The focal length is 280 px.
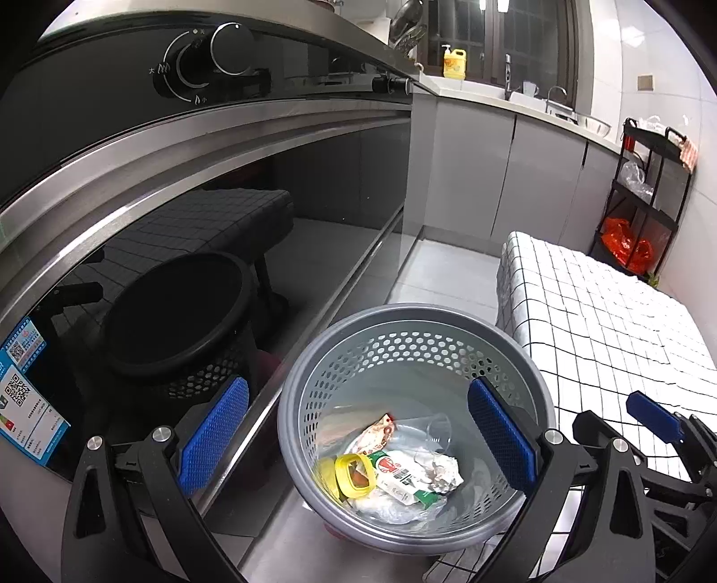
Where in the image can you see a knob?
(231, 50)

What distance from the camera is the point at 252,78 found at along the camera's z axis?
15.7cm

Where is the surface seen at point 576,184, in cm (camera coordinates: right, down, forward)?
(98.6, -52.4, 87.6)

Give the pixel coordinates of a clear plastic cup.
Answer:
[433, 429]

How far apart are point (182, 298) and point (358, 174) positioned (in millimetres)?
343

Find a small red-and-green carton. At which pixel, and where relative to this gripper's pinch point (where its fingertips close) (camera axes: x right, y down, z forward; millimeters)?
(399,478), offset (57, 218, 197)

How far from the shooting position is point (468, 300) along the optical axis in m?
1.05

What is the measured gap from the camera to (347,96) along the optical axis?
30.6 centimetres

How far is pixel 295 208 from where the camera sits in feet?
0.95

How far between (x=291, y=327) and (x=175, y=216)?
232 mm

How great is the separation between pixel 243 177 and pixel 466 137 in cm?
115.6

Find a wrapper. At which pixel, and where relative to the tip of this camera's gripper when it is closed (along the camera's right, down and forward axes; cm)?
(377, 433), offset (3.1, 19.7, 30.5)

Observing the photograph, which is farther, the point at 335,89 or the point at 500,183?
the point at 500,183

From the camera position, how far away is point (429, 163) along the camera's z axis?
1.08 meters

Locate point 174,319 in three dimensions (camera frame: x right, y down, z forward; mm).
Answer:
(-155, 17, 192)

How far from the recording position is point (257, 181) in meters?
0.22

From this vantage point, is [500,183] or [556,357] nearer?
[556,357]

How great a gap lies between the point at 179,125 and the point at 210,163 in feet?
0.15

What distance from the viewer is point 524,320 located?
34.7 cm

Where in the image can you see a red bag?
[628, 245]

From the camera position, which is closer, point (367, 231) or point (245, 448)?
point (245, 448)

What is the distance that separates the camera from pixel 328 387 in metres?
0.31

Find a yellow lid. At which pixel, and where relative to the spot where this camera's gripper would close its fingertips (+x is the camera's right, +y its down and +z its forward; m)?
[354,474], offset (-0.007, 0.230, 0.226)
